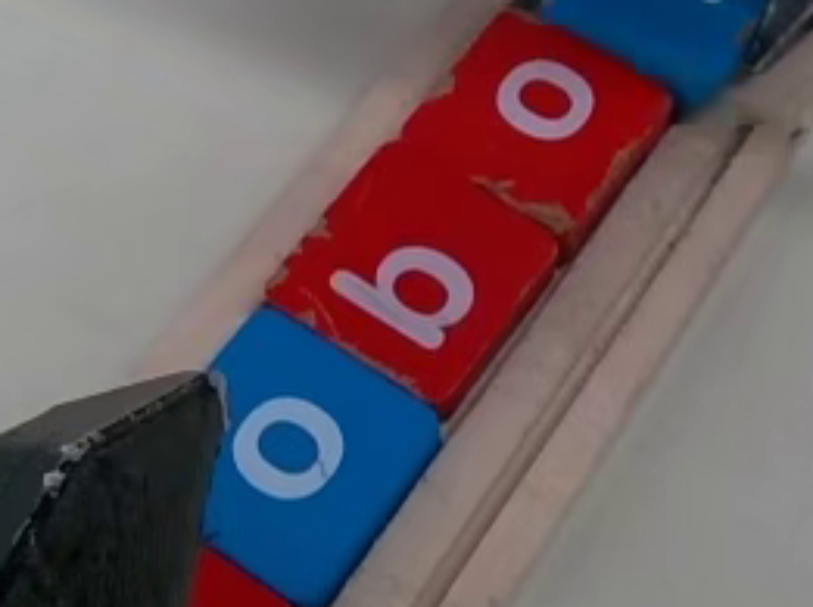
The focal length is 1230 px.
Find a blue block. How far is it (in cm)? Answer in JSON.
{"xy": [325, 449], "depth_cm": 16.1}
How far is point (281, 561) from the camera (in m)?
0.15
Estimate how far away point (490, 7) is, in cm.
19.8
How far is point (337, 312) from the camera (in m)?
0.17
